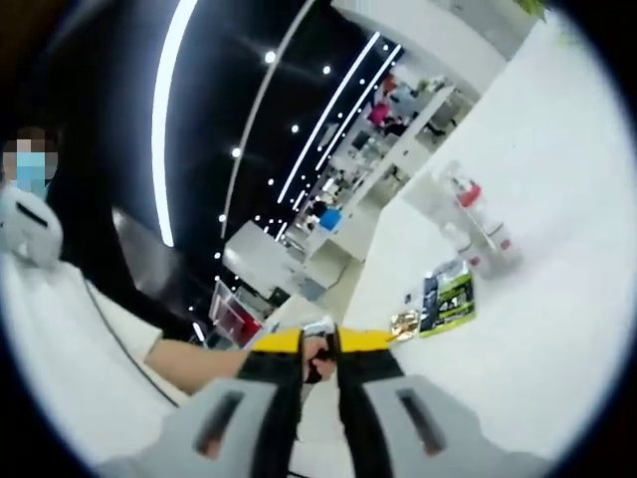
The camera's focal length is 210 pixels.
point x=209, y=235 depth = 4.04 m
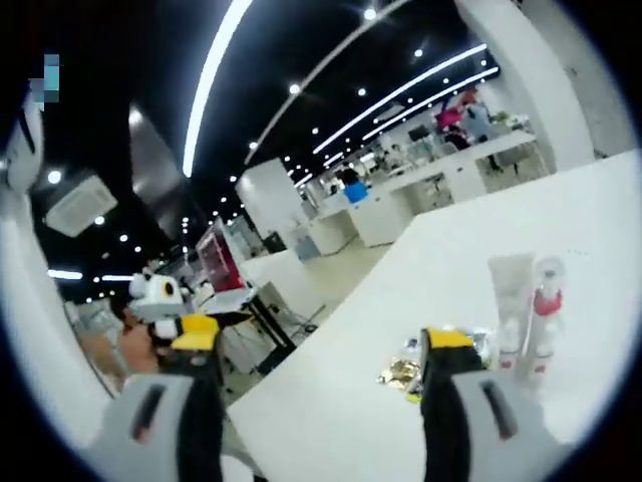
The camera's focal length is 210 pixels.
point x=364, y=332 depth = 0.47 m
